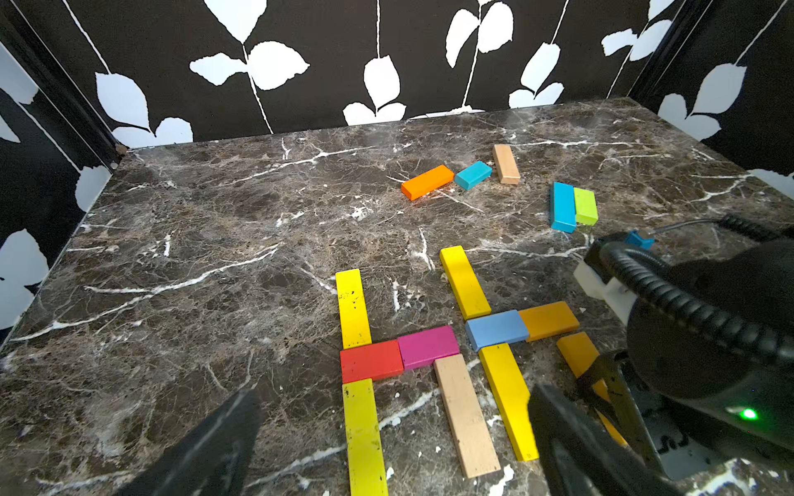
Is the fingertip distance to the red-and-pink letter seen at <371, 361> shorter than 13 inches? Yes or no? Yes.
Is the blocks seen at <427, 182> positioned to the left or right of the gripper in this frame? Right.
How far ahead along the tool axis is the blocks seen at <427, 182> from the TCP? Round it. Roughly 0.38 metres.
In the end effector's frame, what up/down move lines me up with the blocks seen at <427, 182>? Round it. Down by 0.04 metres.
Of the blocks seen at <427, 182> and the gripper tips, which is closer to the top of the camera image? The blocks seen at <427, 182>.
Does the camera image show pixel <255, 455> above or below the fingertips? Below.
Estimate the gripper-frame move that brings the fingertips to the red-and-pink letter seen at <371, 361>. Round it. Left by 0.02 metres; down by 0.14 metres; forward by 0.13 metres.
